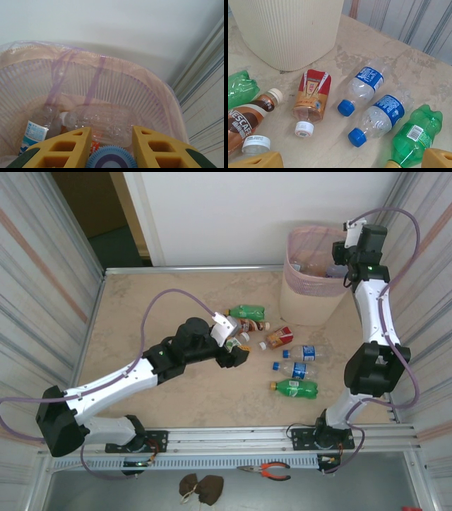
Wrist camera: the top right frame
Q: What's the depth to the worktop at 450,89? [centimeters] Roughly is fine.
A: 50 cm.
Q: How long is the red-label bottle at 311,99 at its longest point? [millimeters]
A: 130 mm.
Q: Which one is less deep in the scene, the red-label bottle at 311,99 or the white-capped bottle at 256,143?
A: The white-capped bottle.
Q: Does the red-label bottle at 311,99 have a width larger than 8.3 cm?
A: No.
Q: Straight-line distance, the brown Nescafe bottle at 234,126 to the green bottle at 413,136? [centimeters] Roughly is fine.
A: 29 cm.
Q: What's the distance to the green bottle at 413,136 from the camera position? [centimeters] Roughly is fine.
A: 32 cm.
